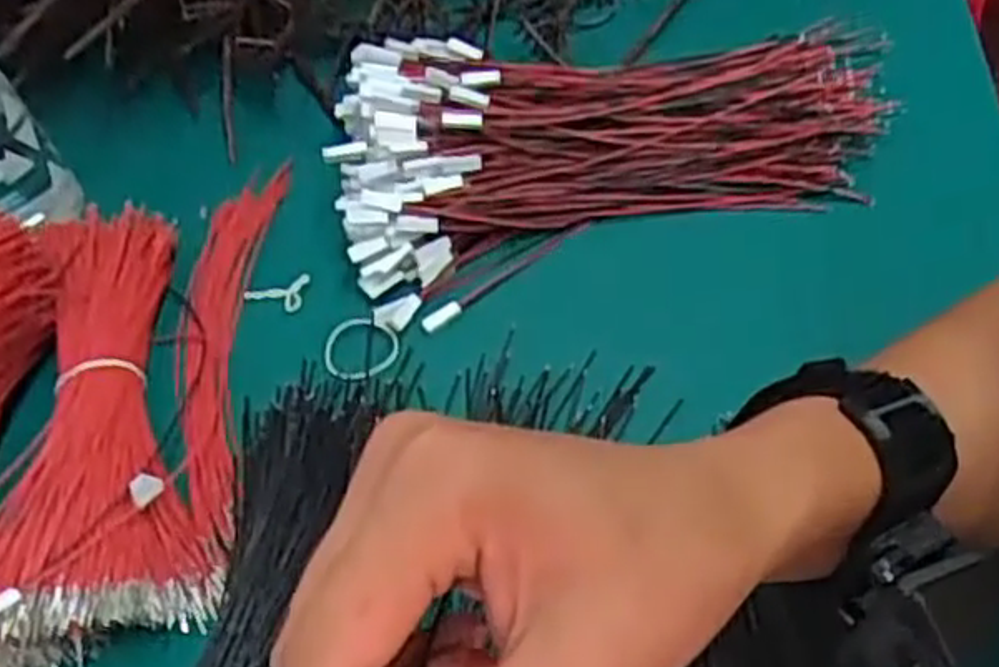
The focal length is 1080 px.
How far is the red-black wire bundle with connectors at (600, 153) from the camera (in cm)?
54.9
